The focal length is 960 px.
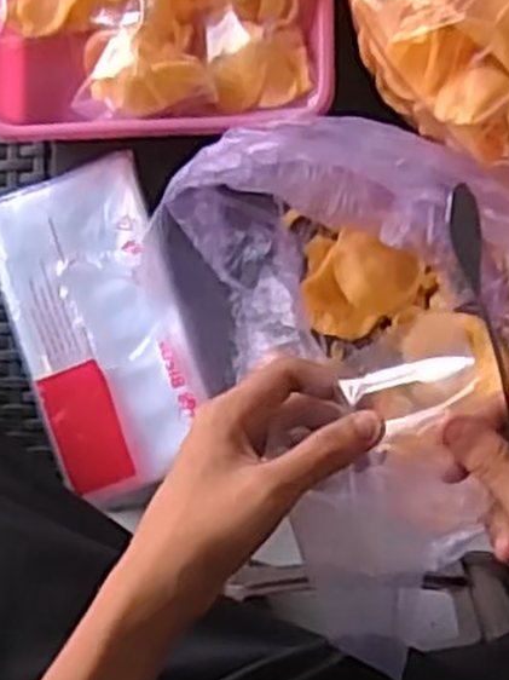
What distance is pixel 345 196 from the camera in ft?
1.865

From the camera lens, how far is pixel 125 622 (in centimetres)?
38.0

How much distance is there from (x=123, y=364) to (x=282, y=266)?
12.0 cm

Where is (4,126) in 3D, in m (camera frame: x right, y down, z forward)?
(-0.159, -0.135, 0.617)

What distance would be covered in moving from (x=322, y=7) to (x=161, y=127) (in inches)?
4.79

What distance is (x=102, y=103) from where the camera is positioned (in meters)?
0.612

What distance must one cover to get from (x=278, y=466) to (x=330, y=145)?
0.234 meters

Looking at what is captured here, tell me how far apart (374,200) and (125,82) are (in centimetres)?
16.7

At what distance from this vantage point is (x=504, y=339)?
0.575 meters

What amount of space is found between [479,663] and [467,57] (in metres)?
0.325

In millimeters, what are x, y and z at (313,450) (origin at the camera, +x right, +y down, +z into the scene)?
(25, 47, 398)

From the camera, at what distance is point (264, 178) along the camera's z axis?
565 mm

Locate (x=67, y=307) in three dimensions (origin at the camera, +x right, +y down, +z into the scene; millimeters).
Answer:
(-120, -20, 612)

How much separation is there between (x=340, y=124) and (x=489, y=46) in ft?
0.307

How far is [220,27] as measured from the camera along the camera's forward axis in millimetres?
611

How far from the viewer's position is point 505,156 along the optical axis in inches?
20.60

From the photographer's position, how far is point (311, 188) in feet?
1.863

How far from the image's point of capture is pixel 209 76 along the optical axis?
60.0cm
